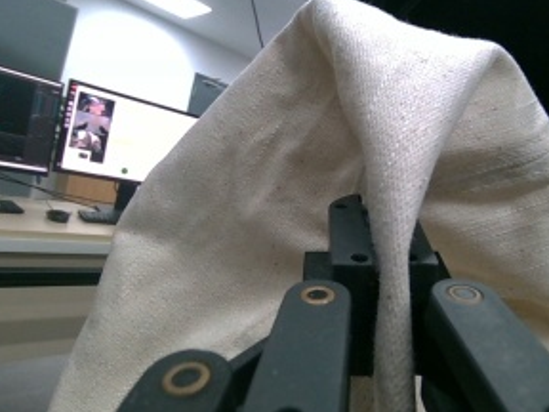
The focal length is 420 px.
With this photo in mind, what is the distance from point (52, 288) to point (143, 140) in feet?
2.49

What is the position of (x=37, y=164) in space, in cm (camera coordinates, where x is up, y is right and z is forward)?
(15.9, -90.7, 171.2)

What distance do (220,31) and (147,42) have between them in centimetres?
90.9

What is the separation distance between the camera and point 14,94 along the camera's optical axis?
5.391 ft

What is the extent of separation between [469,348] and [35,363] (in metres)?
2.36

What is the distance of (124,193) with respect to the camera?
2031 mm

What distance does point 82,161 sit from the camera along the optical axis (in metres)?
1.80

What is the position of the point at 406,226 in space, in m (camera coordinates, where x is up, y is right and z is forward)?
(-0.004, 0.029, 0.087)

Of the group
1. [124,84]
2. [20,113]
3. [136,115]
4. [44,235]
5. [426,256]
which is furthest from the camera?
[124,84]

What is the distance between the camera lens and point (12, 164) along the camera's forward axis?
1.67 m

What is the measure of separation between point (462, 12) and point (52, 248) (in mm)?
1593

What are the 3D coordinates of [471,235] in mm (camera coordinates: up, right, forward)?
(-11, 72, 143)

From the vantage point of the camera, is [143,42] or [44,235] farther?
[143,42]

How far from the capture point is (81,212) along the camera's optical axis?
1.73m

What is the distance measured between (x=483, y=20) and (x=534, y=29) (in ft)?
0.71

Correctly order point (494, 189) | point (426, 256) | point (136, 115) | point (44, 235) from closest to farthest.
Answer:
point (426, 256) → point (494, 189) → point (44, 235) → point (136, 115)

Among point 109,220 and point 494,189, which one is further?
point 109,220

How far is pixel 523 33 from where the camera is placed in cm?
118.7

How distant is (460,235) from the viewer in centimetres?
14.6

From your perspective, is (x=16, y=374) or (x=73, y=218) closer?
(x=73, y=218)

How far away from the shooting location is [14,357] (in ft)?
4.66

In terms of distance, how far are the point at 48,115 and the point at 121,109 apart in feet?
0.89

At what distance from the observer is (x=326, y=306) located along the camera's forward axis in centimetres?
7.0
